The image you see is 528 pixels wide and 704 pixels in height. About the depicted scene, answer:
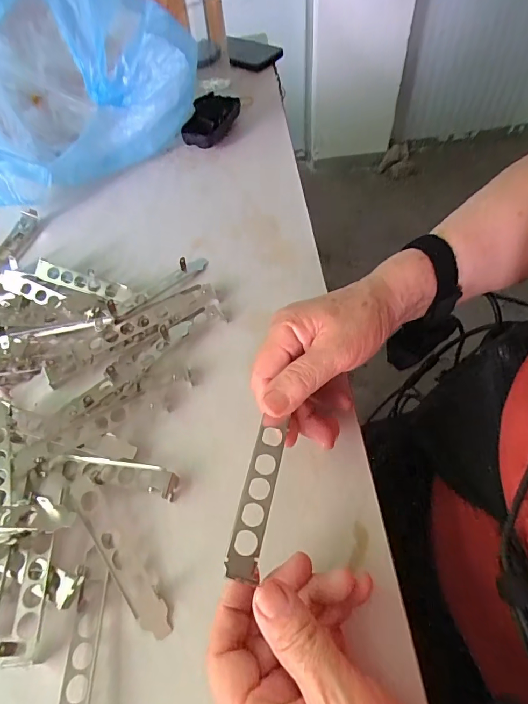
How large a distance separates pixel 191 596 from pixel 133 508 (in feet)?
0.236

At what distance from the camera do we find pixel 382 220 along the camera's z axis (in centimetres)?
159.2

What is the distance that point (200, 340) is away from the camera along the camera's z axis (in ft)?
1.242

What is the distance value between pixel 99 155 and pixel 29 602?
483 millimetres

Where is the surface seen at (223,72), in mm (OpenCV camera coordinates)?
(-67, -460, 679)

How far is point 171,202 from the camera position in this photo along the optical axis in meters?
0.518

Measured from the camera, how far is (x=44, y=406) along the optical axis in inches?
14.06

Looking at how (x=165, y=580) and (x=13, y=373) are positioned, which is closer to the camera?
(x=165, y=580)

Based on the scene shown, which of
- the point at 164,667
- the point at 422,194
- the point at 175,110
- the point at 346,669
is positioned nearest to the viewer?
the point at 346,669

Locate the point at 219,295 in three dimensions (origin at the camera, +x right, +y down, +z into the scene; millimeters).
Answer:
(-44, -56, 410)

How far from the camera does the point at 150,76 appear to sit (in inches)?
17.95

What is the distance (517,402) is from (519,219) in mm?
144

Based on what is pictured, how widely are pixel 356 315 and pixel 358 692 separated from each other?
0.204 meters

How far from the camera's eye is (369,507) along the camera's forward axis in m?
0.287

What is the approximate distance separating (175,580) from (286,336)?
178 mm

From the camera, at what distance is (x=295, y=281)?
41.2cm

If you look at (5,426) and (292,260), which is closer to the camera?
(5,426)

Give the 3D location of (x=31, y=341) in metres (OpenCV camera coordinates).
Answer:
(-0.214, -0.010, 0.380)

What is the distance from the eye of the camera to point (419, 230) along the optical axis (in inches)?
65.09

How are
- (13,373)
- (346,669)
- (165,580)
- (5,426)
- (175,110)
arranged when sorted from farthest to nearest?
(175,110), (13,373), (5,426), (165,580), (346,669)

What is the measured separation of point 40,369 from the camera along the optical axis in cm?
37.2

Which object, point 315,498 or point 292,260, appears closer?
point 315,498

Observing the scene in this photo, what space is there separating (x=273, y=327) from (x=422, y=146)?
5.064ft
